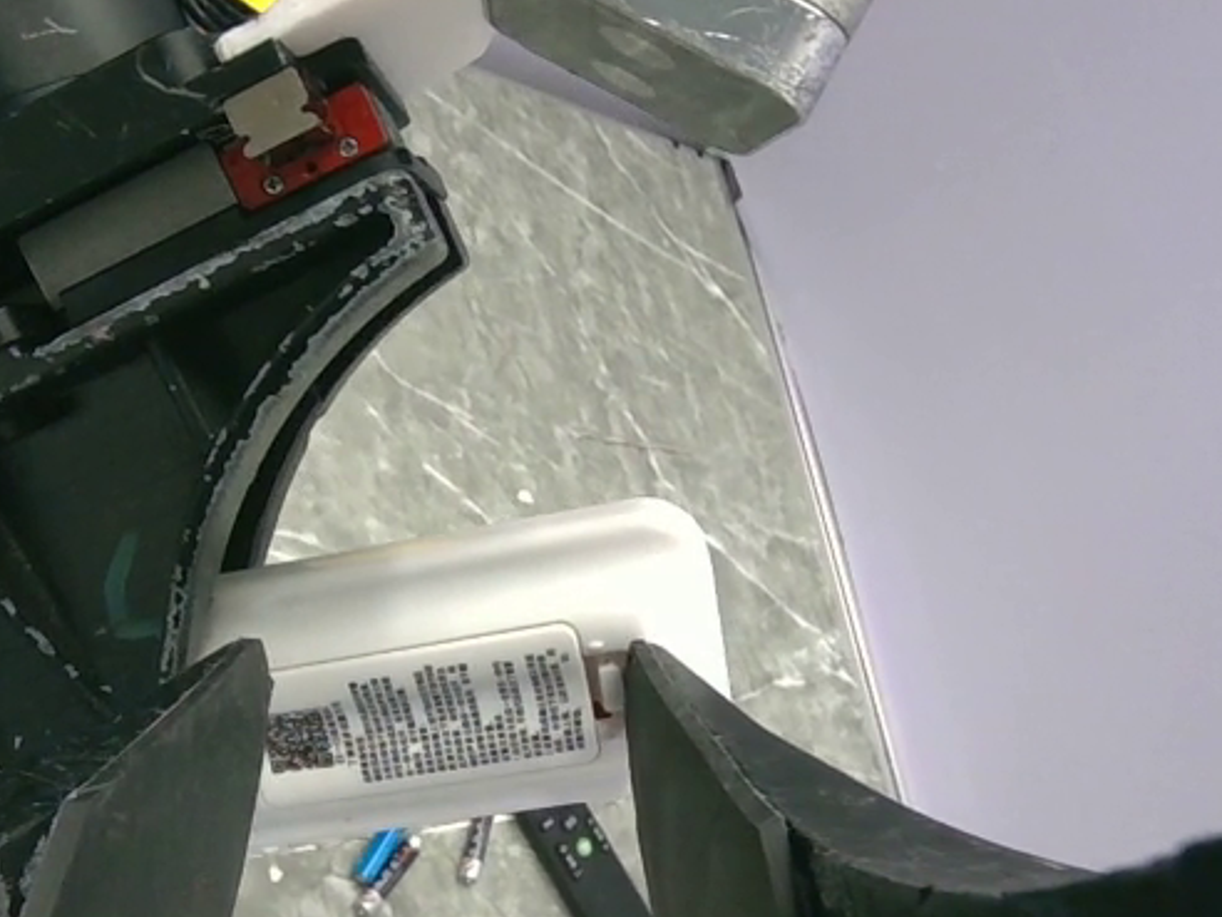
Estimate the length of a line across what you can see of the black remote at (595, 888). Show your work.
Real size ≈ 3.6 cm
Edges: (566, 906), (624, 872)
Size in the image = √((624 - 566)² + (906 - 872)²) = 67 px
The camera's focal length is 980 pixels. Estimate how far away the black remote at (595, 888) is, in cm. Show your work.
Distance from the camera = focal length · real size / size in the image = 980 · 3.6 / 67 = 52.7 cm
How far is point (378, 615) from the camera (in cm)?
15.1
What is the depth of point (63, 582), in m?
0.141
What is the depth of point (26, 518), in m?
0.138
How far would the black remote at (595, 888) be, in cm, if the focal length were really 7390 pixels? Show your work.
Distance from the camera = focal length · real size / size in the image = 7390 · 3.6 / 67 = 397.1 cm
